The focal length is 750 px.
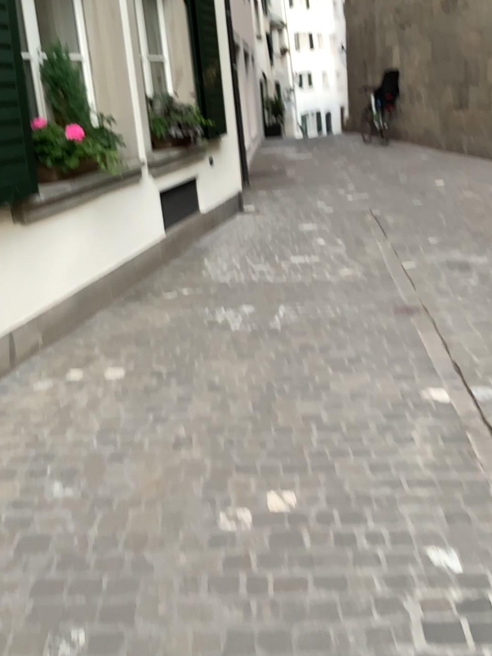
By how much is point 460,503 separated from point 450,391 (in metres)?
0.95

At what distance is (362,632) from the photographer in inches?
81.0

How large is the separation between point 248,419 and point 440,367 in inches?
42.6

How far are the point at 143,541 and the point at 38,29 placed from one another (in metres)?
3.47

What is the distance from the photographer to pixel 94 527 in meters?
2.55

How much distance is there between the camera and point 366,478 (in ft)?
9.16

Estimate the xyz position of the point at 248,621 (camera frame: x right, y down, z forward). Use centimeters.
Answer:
(1, 80, 211)

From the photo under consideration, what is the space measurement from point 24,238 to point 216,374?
131 centimetres

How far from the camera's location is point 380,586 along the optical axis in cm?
222

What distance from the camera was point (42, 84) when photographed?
4.56 metres

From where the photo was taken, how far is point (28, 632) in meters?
2.10

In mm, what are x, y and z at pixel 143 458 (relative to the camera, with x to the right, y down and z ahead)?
(-406, 513, 3004)

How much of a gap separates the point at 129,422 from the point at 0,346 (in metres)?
0.97

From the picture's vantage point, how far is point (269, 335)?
4308mm

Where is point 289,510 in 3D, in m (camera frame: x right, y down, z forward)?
(0.15, 0.62, 2.61)

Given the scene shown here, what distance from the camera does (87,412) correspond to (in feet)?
11.3

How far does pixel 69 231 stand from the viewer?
459cm
